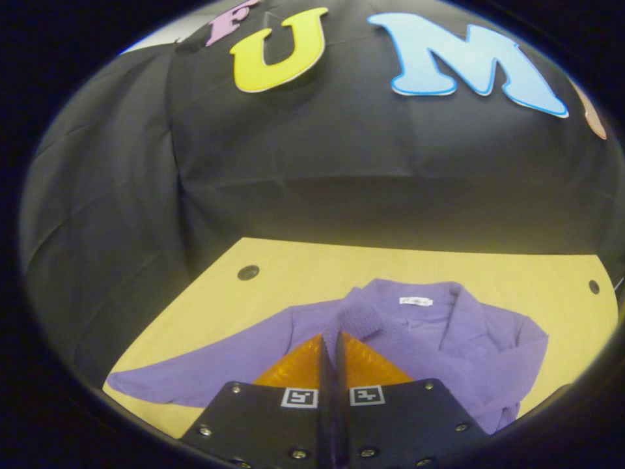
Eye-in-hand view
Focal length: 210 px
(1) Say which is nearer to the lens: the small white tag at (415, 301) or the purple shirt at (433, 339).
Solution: purple shirt
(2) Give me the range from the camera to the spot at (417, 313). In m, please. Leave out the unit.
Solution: 0.26
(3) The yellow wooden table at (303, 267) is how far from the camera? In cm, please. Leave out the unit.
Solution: 43
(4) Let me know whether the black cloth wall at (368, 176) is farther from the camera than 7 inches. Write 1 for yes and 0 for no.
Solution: 1
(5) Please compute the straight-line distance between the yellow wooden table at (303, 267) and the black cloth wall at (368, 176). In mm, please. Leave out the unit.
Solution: 248
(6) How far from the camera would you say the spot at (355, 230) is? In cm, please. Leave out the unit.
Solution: 46
